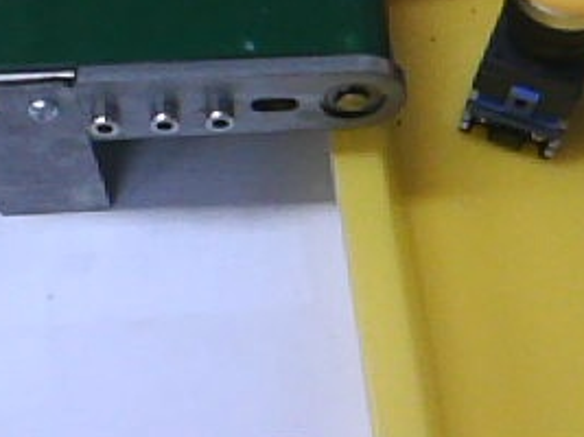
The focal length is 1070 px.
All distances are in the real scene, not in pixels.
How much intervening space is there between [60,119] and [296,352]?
0.306 ft

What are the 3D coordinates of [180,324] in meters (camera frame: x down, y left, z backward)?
(0.030, 0.032, -0.306)

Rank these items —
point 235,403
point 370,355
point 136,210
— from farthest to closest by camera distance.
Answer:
point 136,210 → point 235,403 → point 370,355

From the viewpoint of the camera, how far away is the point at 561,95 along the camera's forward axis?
301mm

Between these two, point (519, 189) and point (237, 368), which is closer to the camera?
point (237, 368)

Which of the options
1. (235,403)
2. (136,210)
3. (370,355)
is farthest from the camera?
(136,210)

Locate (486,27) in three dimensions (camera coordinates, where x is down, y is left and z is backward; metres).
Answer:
(-0.061, -0.062, -0.349)

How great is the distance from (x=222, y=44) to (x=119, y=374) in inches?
3.91

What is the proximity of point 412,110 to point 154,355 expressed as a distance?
0.361 feet

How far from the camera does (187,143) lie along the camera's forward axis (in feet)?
1.089

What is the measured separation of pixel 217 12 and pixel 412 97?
0.092 metres

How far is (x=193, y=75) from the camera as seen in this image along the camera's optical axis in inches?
10.11

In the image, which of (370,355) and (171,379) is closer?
(370,355)

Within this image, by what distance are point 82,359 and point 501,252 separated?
0.410 ft

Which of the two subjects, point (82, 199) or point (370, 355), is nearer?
point (370, 355)

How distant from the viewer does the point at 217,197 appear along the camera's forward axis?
32.4 cm

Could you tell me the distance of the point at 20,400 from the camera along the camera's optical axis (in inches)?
11.62

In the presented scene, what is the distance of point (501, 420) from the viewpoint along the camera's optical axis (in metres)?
0.295

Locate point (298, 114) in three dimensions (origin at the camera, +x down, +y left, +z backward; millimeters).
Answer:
(-26, -2, -273)

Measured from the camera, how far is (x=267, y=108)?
26.9 cm

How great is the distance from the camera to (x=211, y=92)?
10.28 inches

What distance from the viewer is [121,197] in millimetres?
323
